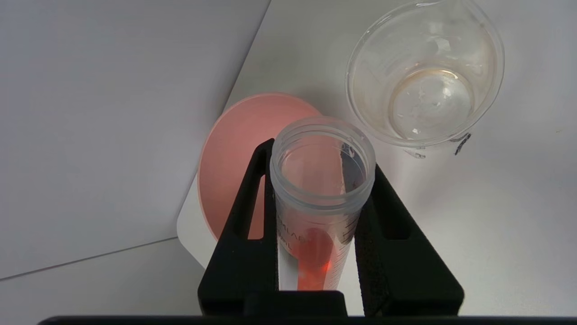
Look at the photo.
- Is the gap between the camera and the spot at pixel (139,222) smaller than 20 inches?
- Yes
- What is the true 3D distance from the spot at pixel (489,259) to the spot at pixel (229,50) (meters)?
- 0.317 meters
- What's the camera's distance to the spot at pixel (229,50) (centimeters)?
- 32.4 centimeters
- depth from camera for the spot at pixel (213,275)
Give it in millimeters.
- 69 millimeters
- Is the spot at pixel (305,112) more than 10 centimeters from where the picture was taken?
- Yes
